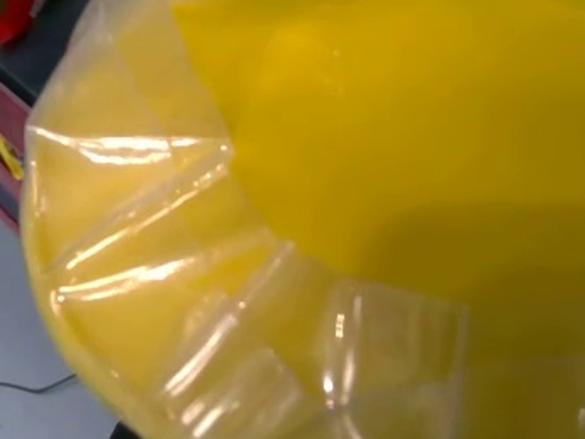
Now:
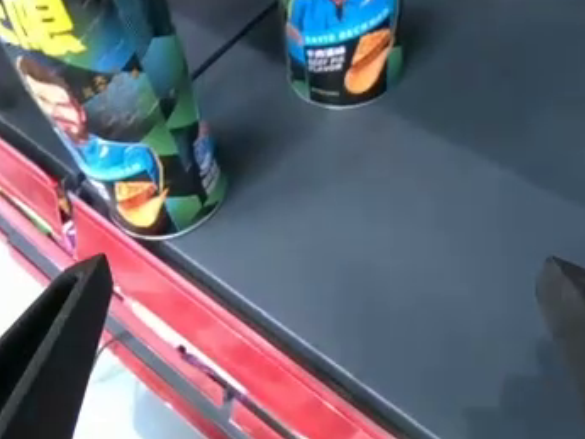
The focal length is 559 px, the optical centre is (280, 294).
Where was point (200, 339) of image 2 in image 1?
hidden
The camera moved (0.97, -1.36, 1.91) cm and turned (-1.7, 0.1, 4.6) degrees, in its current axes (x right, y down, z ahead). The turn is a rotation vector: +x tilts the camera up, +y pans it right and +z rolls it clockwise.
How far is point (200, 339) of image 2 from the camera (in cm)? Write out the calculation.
In image 1: hidden, so can't triangulate
Estimated depth ≈ 28.8 cm
